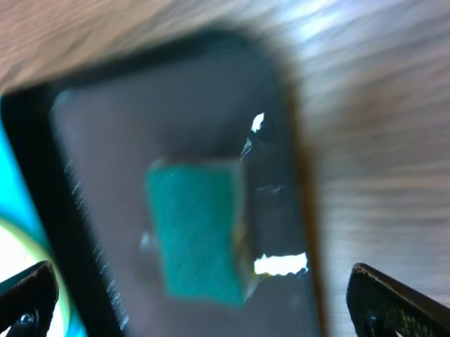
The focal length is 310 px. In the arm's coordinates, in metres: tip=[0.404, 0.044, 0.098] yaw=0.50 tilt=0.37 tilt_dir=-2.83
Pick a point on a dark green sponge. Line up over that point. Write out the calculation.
Dark green sponge: at (194, 190)
Going straight down, the gripper lands at: (262, 169)
Gap right in the picture ≈ -0.033 m
Gap up in the picture ≈ -0.007 m
Picture right, in the arm's axes = (cos(yaw), sin(yaw)) = (cos(0.50), sin(0.50)) = (0.878, 0.479)
Picture up, in the arm's axes = (-sin(yaw), cos(yaw)) = (-0.479, 0.878)
Move = gap right × picture right + gap up × picture up = -0.033 × (0.878, 0.479) + (-0.007) × (-0.479, 0.878) = (-0.026, -0.022) m
Goal = tip + move = (0.404, 0.044) + (-0.026, -0.022) = (0.378, 0.022) m
Length of the move = √((-0.026)² + (-0.022)²) = 0.034 m
Lined up before moving (within 0.02 m)? 0.034 ≥ 0.02, so no
